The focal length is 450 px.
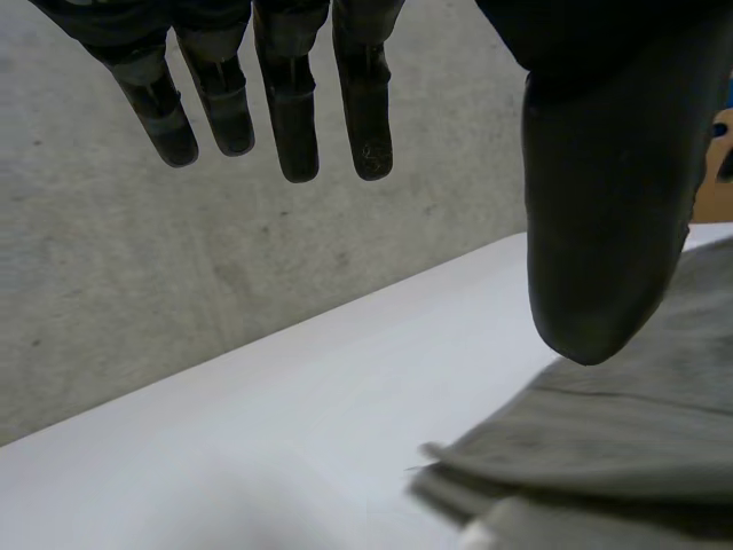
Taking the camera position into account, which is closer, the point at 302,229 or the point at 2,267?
the point at 2,267

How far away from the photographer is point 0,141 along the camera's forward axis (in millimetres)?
495

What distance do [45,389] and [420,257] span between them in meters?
0.597

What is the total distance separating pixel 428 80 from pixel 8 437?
2.692 feet

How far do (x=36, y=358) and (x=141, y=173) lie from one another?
254 mm

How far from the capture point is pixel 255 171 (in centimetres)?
65.7

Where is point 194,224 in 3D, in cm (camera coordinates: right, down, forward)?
(-23.7, -7.5, 61.3)

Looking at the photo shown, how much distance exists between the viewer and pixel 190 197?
0.608 m

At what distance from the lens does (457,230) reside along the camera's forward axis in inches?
34.84

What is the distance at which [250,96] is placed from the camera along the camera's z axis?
0.645m

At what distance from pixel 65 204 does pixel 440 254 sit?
60.1 cm

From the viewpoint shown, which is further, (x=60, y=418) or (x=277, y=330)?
(x=277, y=330)

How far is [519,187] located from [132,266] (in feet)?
2.546

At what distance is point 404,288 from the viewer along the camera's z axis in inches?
30.09

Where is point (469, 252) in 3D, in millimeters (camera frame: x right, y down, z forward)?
(204, -53, 905)

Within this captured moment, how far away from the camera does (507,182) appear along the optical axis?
96.1cm

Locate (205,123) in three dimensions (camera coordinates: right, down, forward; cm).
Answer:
(-22.1, -21.3, 61.1)

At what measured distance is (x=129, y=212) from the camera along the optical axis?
569 millimetres

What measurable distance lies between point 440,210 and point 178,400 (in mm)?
564

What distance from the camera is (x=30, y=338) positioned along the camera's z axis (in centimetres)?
51.8

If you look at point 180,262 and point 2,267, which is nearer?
point 2,267
